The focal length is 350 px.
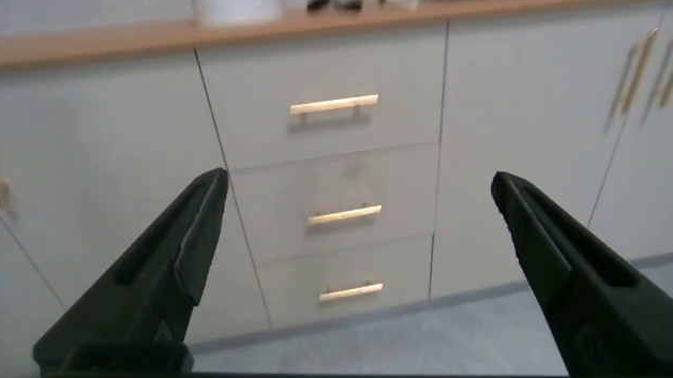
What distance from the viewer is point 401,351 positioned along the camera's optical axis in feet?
2.77

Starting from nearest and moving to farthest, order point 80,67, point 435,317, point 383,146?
point 80,67 → point 383,146 → point 435,317

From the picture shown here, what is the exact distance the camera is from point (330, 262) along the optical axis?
82.7 centimetres

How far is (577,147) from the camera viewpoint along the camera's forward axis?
2.580 ft

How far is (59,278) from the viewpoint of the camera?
0.71 metres

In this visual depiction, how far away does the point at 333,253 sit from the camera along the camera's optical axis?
0.81m

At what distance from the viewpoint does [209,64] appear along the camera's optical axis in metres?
0.55

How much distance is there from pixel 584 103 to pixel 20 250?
1.17 m

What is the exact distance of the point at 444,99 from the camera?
2.163ft

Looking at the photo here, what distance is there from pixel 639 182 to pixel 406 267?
0.63 m

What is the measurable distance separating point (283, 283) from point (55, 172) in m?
0.50

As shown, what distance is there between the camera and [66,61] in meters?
0.51

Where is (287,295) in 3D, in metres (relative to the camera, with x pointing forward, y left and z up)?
(0.862, 0.121, -0.262)

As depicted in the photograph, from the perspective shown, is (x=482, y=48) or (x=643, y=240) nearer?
(x=482, y=48)

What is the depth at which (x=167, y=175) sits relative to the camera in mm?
632

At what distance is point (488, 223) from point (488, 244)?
75 mm

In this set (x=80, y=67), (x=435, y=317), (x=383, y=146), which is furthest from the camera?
(x=435, y=317)

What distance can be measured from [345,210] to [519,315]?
55.2 cm

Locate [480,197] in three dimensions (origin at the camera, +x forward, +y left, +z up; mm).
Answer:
(807, -334, -20)

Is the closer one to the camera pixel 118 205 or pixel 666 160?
pixel 118 205

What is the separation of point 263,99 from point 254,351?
650 mm

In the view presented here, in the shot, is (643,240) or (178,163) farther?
(643,240)

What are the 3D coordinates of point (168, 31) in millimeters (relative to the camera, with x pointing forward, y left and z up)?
(523, 254, 239)
